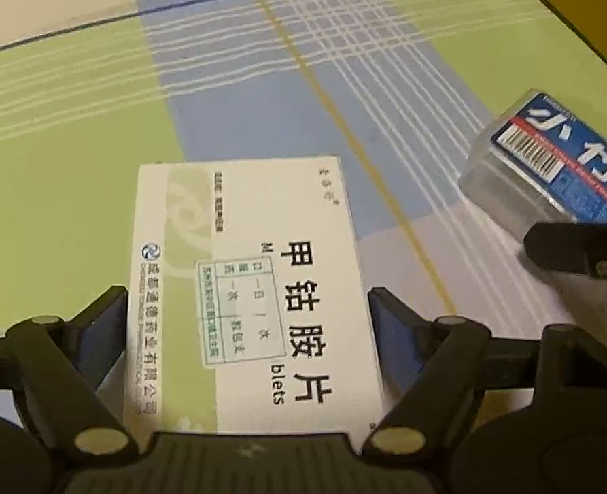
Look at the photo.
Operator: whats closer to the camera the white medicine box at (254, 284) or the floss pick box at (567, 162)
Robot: white medicine box
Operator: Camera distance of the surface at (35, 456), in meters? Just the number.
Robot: 0.055
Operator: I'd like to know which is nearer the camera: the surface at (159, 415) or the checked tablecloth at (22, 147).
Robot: surface at (159, 415)
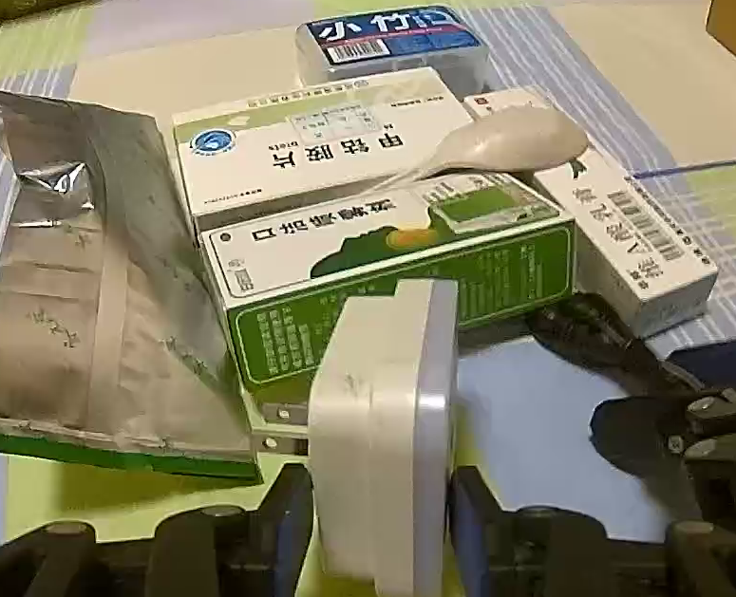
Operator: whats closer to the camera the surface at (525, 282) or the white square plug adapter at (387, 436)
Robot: white square plug adapter at (387, 436)
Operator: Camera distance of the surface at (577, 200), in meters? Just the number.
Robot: 0.246
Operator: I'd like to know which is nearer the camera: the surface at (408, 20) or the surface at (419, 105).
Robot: surface at (419, 105)
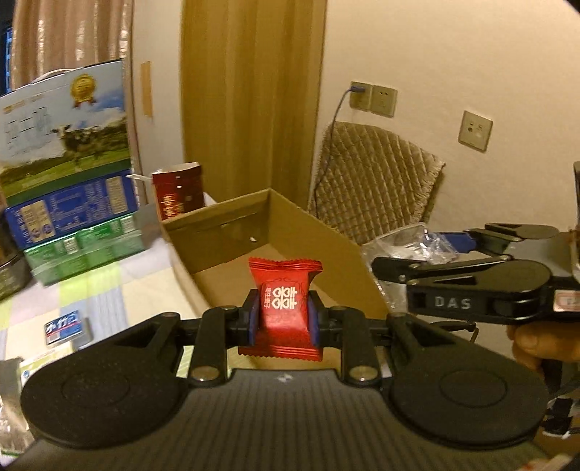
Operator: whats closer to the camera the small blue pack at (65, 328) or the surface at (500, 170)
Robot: small blue pack at (65, 328)
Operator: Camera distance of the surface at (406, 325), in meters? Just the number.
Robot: 0.085
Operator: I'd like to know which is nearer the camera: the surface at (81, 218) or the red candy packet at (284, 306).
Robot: red candy packet at (284, 306)
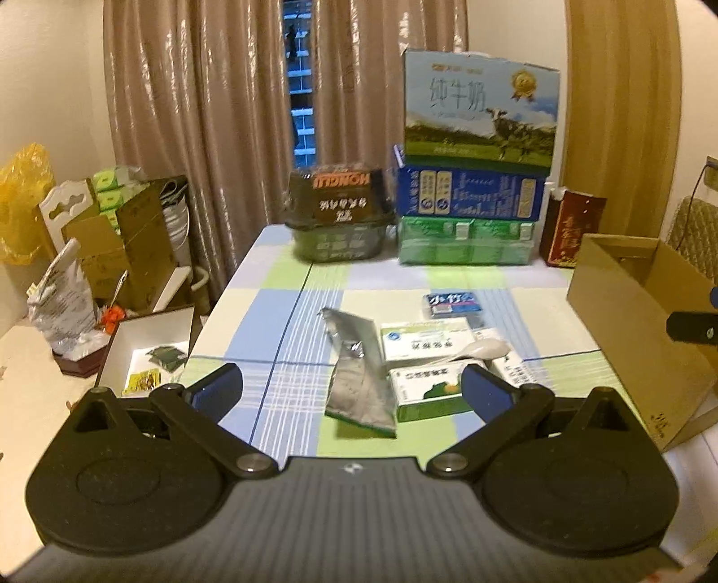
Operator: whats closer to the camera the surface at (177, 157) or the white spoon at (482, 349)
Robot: white spoon at (482, 349)
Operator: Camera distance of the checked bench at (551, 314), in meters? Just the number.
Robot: 0.475
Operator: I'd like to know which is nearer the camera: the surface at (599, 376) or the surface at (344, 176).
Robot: surface at (599, 376)
